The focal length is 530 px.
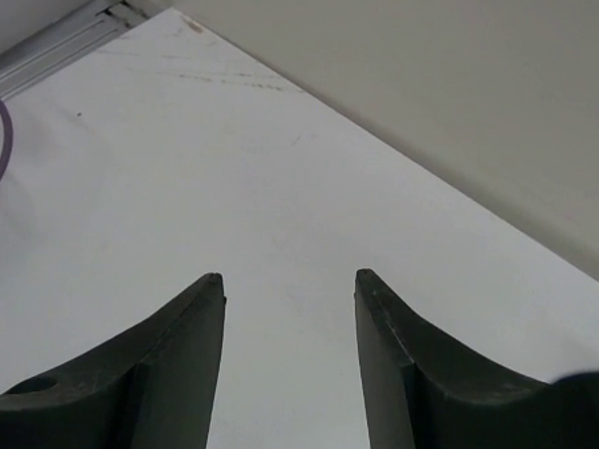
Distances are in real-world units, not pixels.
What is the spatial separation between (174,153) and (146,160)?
0.101 feet

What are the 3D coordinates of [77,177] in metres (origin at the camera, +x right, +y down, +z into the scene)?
(-0.236, -0.050, 0.563)

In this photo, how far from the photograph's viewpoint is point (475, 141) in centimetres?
51.4

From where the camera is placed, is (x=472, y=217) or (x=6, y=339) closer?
(x=6, y=339)

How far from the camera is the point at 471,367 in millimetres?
79

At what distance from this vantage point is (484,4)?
1.344ft

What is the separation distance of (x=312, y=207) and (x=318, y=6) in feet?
0.674

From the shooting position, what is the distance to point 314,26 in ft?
1.836

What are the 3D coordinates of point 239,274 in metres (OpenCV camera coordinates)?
(-0.057, 0.047, 0.505)

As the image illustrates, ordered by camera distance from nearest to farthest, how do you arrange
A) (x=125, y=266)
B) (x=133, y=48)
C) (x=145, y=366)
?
1. (x=145, y=366)
2. (x=125, y=266)
3. (x=133, y=48)

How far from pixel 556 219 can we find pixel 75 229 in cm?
47.3

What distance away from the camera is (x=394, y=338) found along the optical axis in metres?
0.094

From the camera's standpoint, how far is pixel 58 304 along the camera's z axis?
0.485 metres

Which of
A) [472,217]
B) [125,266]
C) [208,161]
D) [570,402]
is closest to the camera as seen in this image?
[570,402]

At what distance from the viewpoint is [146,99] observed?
627mm

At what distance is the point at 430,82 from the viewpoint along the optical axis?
50.3cm

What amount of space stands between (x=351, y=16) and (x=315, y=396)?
355mm

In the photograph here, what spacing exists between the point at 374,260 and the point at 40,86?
1.479 feet

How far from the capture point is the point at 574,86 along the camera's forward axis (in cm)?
40.4

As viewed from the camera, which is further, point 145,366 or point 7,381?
point 7,381

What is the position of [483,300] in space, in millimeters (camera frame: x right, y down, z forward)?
(172, 71, 493)

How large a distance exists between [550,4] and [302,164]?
287mm

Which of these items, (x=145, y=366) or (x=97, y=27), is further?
(x=97, y=27)
